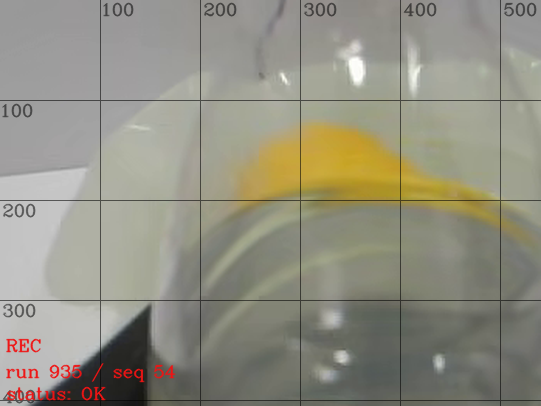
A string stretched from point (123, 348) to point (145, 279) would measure 0.133 meters.
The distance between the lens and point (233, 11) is 0.339 meters.
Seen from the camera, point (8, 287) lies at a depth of 0.299 meters.
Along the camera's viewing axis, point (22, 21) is 0.330 meters out.
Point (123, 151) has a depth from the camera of 0.270 meters.
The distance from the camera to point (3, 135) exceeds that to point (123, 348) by 0.255 meters.
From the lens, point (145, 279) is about 0.235 meters away.
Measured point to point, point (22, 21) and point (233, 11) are 0.087 meters apart.
